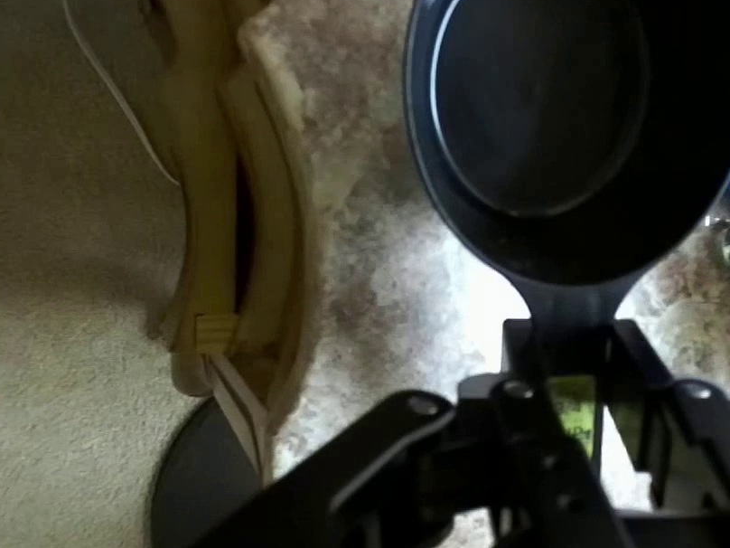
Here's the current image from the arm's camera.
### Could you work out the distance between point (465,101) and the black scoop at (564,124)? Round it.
about 3 cm

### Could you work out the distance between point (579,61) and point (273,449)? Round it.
about 13 cm

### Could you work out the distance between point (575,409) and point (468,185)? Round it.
about 6 cm

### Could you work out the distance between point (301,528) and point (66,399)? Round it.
about 68 cm

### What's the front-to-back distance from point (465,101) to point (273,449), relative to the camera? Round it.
about 3 cm

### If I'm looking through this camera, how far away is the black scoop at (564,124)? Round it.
about 17 cm

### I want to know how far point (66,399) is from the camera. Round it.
about 70 cm

